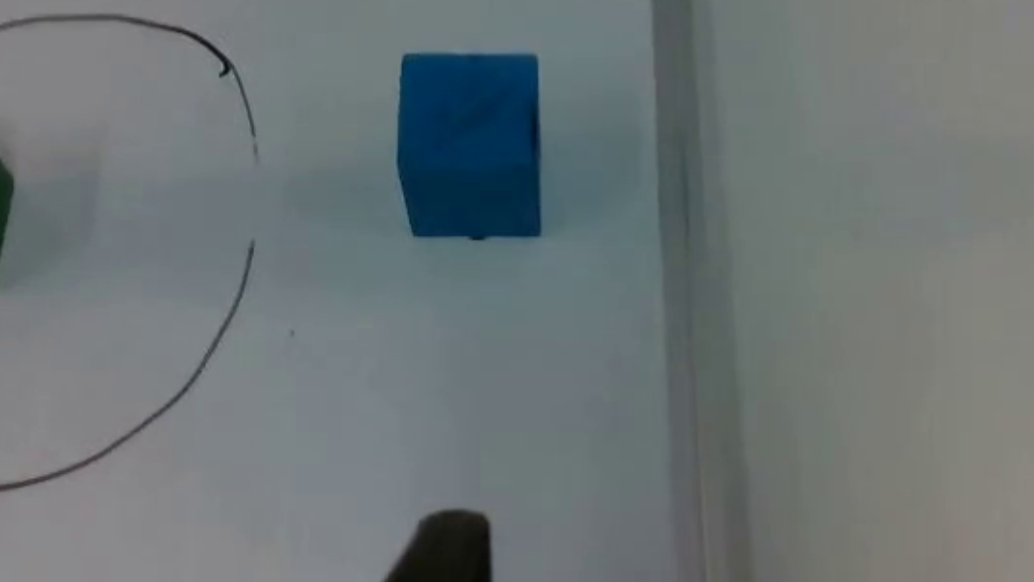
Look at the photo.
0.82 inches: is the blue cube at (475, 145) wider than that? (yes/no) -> yes
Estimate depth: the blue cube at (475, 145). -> It's 39.8 centimetres away.
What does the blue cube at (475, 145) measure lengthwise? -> I make the blue cube at (475, 145) about 6.8 centimetres.
